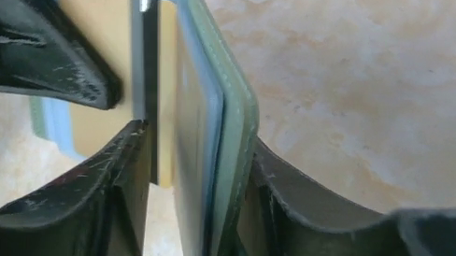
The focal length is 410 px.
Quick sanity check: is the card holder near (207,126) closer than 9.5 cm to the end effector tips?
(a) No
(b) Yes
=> b
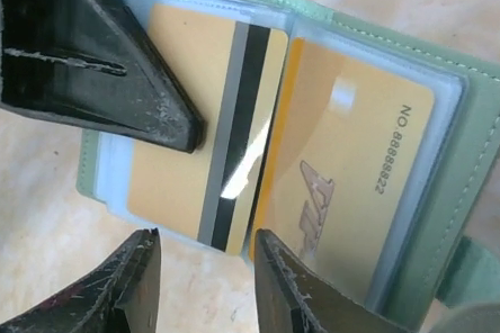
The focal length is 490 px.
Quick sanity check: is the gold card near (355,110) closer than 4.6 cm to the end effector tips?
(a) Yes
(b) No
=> b
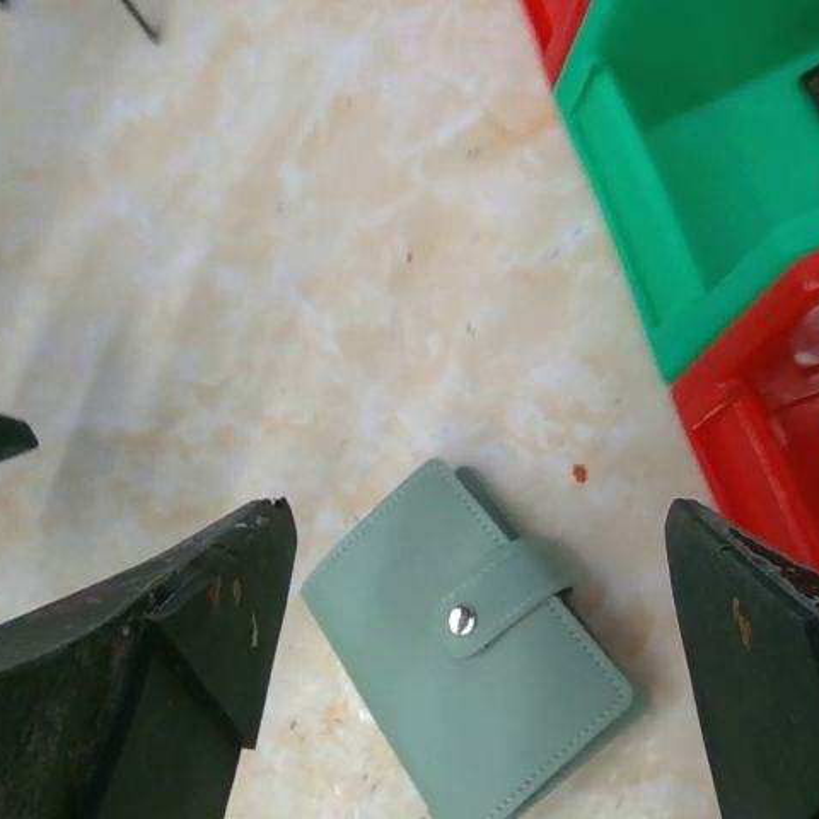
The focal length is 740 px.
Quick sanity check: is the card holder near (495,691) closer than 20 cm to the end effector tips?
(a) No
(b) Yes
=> b
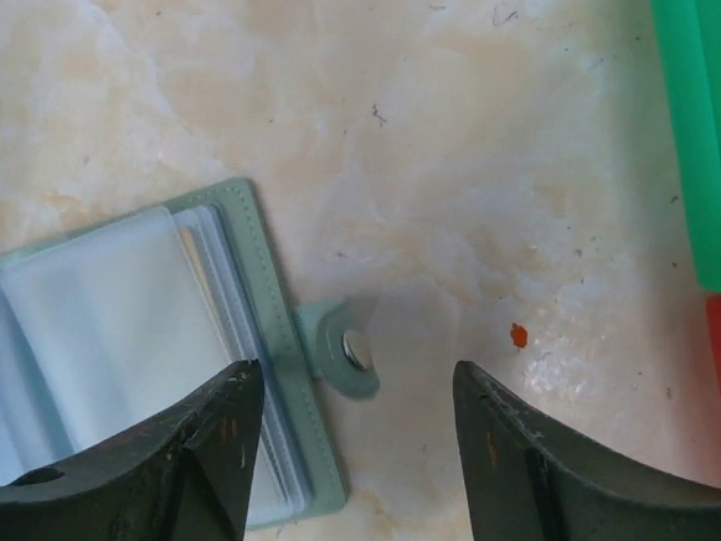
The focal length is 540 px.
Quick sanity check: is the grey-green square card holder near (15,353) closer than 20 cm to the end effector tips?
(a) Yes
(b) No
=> a
